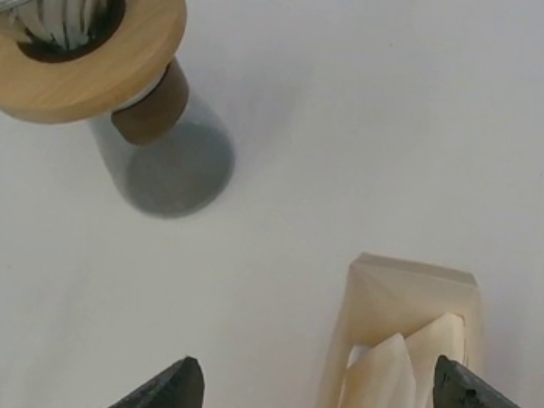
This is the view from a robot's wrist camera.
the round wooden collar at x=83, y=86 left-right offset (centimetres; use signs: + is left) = 11.8
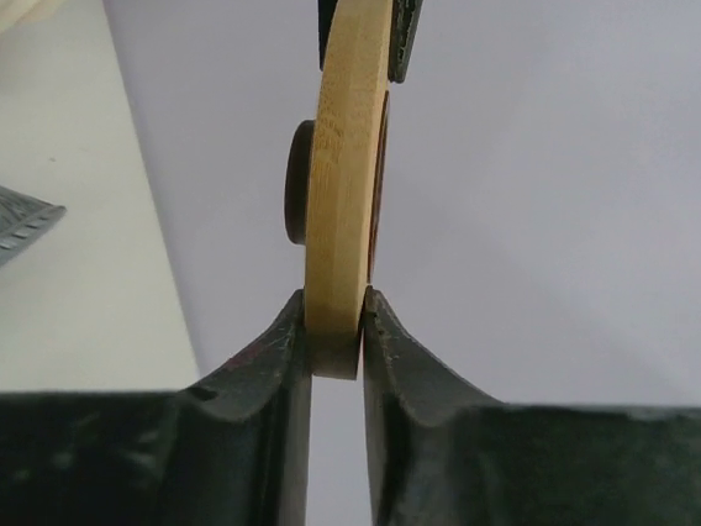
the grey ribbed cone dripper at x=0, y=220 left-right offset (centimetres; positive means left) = 22.5
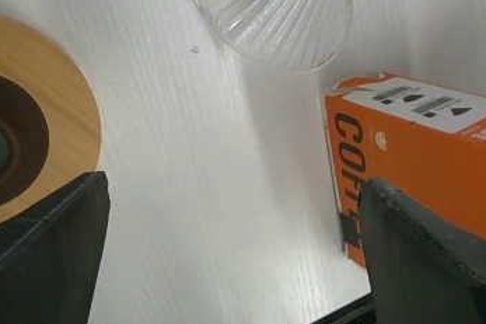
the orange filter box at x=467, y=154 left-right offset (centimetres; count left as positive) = -10.7
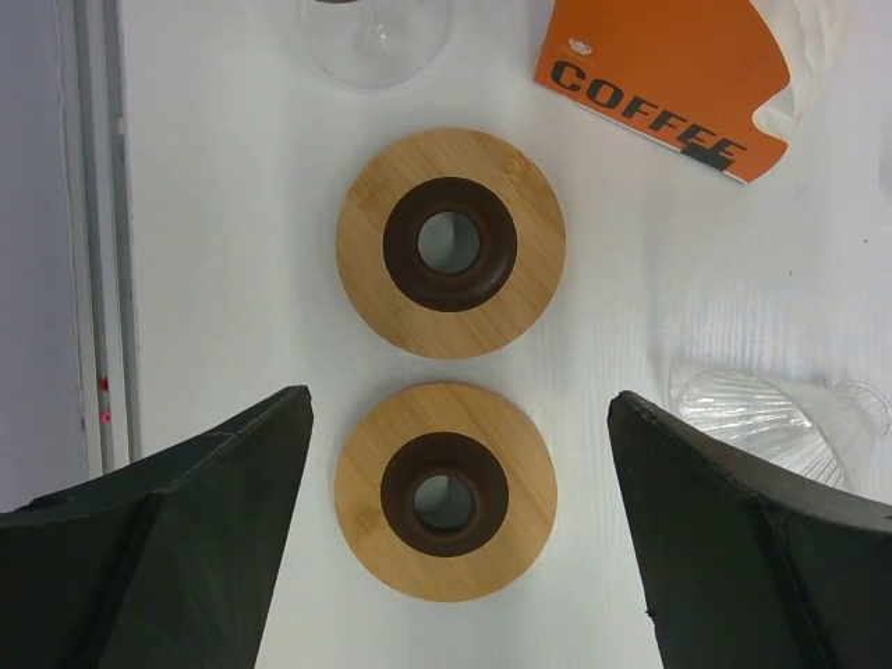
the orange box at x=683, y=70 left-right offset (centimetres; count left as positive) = -9.2
